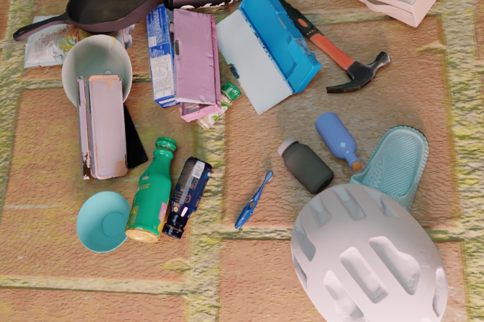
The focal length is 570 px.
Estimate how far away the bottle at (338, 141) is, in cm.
106.9
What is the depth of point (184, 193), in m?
1.101
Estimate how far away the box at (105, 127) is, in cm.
119.8
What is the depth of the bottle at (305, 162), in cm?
108.9
